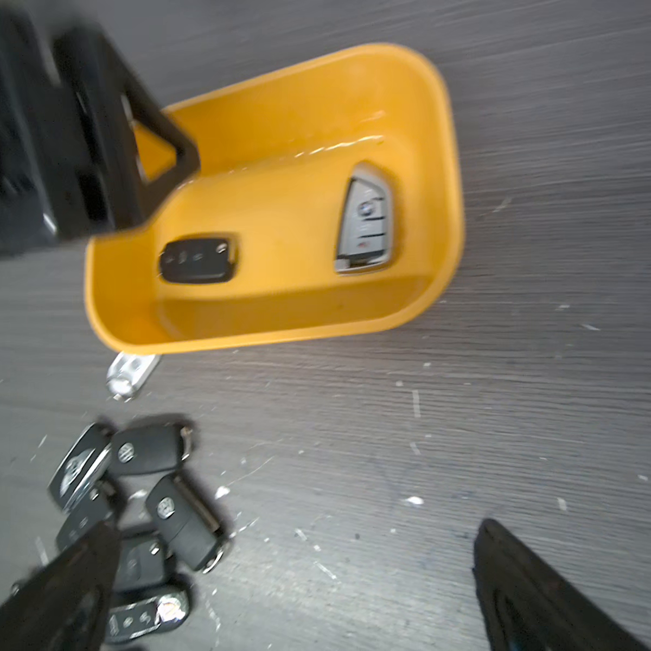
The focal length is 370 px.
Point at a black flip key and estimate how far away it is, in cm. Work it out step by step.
Location: (187, 525)
Opposite edges: (154, 487), (216, 562)
Size in pixels = √((216 − 154)² + (562 − 487)²) = 97 px
Real size ≈ 6.8 cm
Depth = focal length × real size ÷ size in pixels = 370 × 6.8 ÷ 97 = 25.9 cm
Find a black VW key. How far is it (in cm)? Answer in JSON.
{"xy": [144, 552], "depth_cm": 27.0}
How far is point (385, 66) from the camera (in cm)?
21.8
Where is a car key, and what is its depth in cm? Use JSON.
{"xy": [82, 466], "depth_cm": 29.9}
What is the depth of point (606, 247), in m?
0.220
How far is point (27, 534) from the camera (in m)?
0.330
